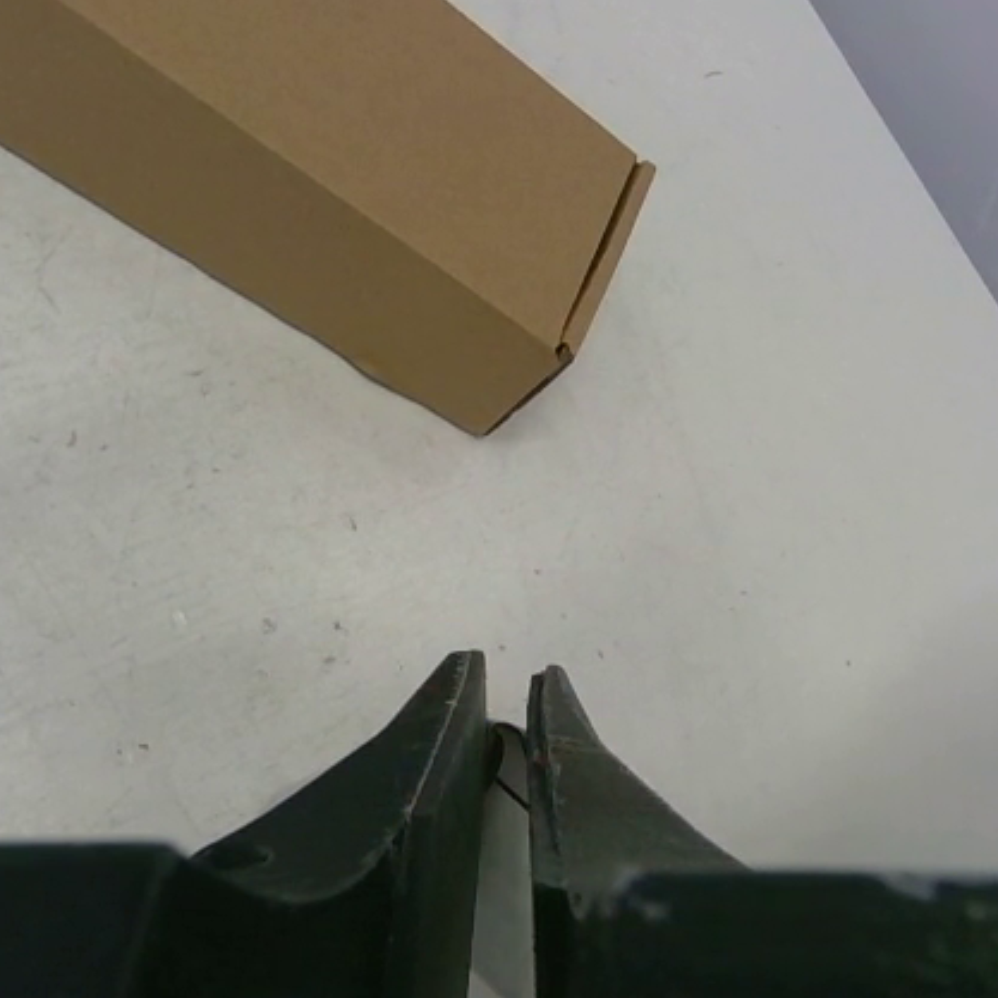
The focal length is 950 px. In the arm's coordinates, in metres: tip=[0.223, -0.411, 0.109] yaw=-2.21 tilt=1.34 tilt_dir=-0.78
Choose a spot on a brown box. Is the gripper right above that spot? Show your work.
Brown box: at (341, 151)
Spot straight below the gripper: (306, 786)
Gap right in the picture ~ -0.027 m (as if seen from straight overhead; perspective puts the point's pixel right of the landing spot)
Gap up in the picture ~ 0.142 m
Picture right, in the arm's axes = (cos(yaw), sin(yaw)) = (cos(-2.21), sin(-2.21)) = (-0.597, -0.803)
Picture up, in the arm's axes = (-sin(yaw), cos(yaw)) = (0.803, -0.597)
Move = gap right * picture right + gap up * picture up = -0.027 * (-0.597, -0.803) + 0.142 * (0.803, -0.597) = (0.130, -0.063) m
Goal = tip + move = (0.223, -0.411) + (0.130, -0.063) = (0.353, -0.474) m
Distance to move = sqrt(0.130**2 + (-0.063)**2) = 0.144 m
Lined up (within 0.02 m)? 0.144 >= 0.02, so no
